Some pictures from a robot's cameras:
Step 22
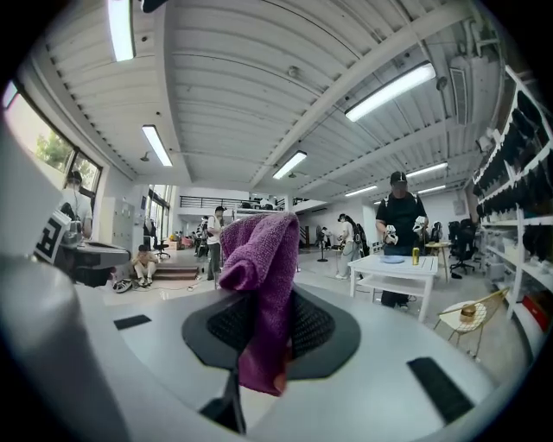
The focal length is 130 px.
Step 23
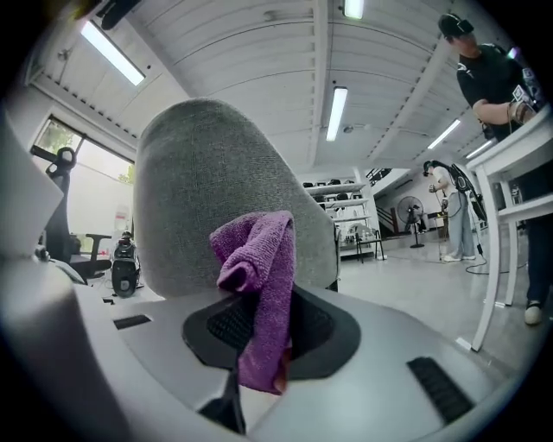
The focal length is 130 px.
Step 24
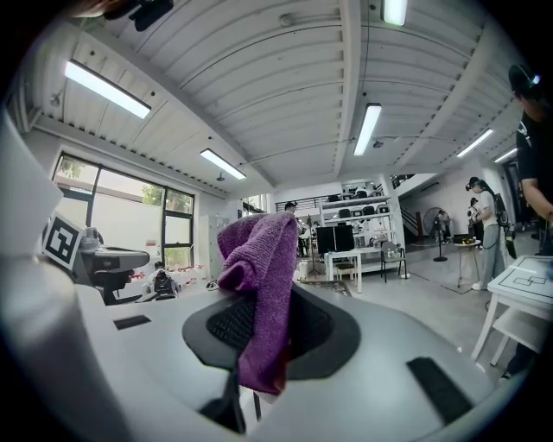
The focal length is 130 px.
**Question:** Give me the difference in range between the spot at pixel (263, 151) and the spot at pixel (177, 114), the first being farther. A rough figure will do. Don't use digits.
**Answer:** One hundred twenty-seven centimetres

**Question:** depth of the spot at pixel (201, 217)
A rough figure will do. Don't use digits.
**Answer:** Three hundred forty-nine centimetres

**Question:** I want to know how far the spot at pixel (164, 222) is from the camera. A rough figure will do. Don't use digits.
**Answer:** Two hundred eighty-three centimetres

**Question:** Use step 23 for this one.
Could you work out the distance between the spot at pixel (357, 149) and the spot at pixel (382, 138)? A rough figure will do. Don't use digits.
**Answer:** Seventy-six centimetres

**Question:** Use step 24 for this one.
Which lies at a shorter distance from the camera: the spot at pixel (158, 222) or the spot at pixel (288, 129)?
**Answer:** The spot at pixel (288, 129)

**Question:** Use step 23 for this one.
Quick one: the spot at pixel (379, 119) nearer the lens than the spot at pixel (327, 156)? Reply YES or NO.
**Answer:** YES

